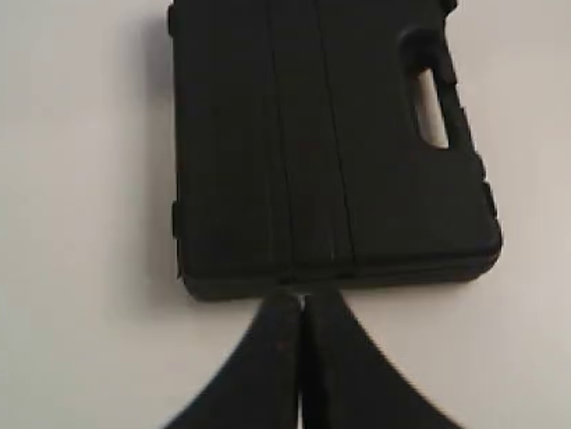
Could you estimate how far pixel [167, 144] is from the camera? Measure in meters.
0.545 m
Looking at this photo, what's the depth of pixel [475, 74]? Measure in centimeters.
56.3 cm
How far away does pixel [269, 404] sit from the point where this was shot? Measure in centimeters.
8.0 cm
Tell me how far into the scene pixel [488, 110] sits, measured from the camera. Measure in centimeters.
54.8 cm
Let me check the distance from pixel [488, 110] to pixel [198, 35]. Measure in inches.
9.3 in
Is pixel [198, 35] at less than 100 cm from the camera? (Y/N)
Y
